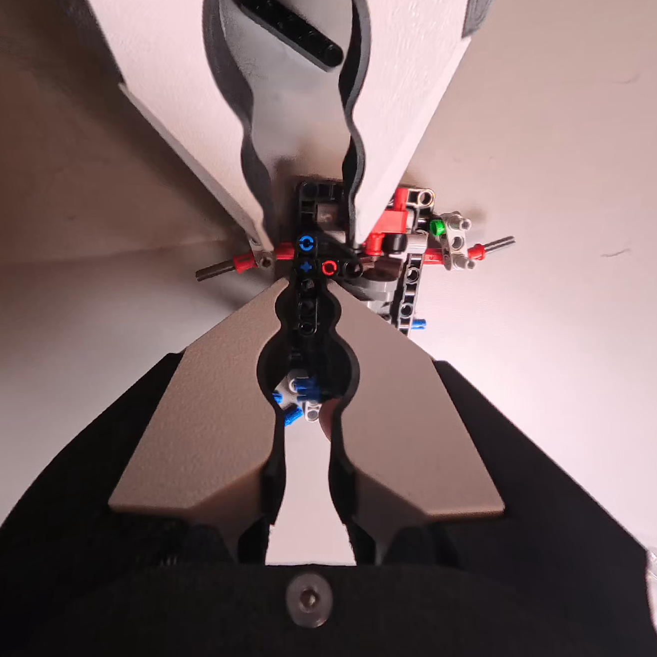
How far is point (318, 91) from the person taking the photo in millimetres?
150

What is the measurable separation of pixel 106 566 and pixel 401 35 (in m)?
0.103

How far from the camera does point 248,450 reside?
0.073m

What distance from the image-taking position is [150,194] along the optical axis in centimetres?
15.0

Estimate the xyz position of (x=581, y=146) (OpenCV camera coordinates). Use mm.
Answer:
(112, -81, 182)

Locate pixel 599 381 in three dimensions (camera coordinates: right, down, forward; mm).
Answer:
(152, 29, 235)

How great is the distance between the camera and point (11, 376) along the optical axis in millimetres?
163

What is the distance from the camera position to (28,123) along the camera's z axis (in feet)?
0.437

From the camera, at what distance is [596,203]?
193 mm

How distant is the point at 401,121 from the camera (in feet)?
0.302

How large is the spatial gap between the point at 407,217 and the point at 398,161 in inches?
1.85

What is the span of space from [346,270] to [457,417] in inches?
2.99

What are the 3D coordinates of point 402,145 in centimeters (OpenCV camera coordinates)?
(1.8, -4.5, 9.8)

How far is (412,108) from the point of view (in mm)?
90

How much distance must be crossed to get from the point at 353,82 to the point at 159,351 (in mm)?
134

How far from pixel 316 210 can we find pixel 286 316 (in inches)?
2.00

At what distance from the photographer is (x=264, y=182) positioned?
11.1 centimetres

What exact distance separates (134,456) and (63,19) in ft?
0.476
